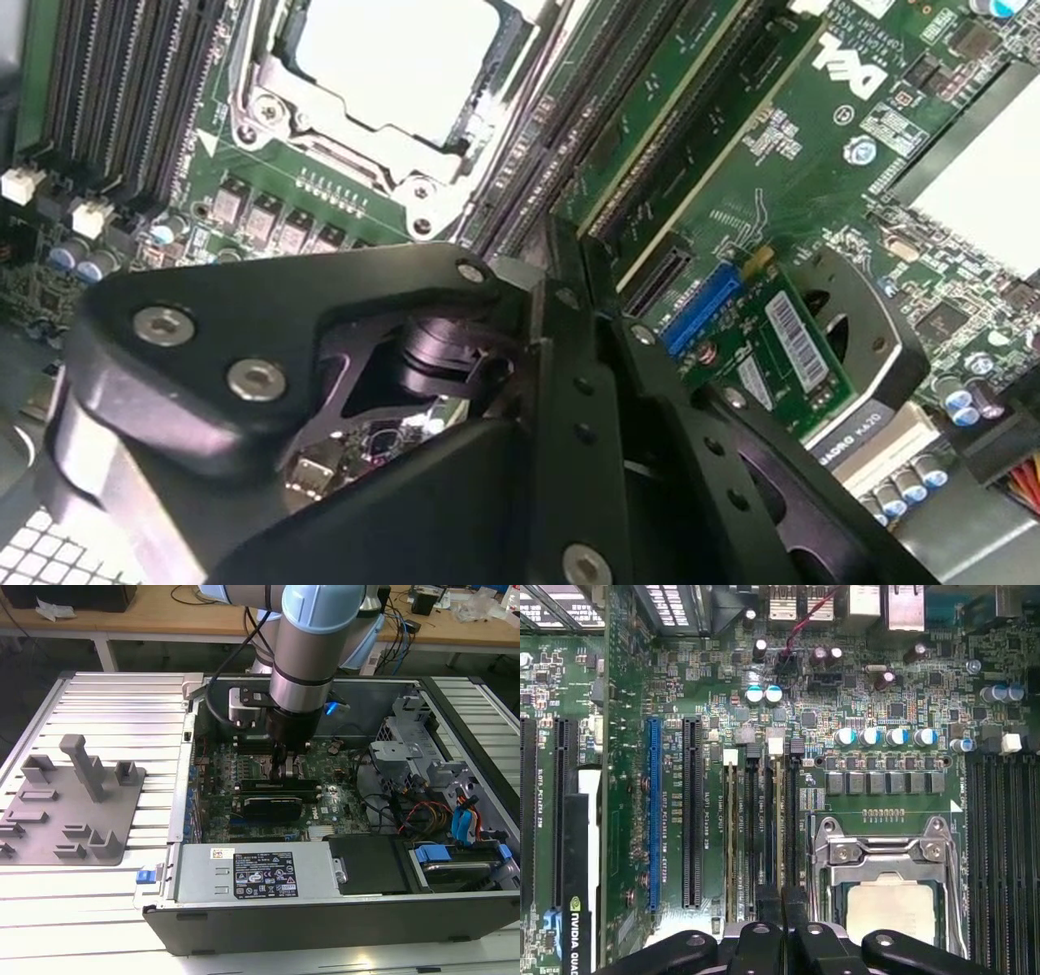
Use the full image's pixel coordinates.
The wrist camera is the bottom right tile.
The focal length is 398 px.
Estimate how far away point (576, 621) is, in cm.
18.6
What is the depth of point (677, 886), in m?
0.194
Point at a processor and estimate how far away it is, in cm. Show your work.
Pixel: (890, 905)
Edge pixels: (847, 908), (933, 907)
Size in the image = sqrt((933 - 847)^2 + (908 - 907)^2) = 86 px
Real size: about 4.2 cm
Distance = focal length * real size / size in the image = 398 * 4.2 / 86 = 19.4 cm
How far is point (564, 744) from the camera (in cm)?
18.7
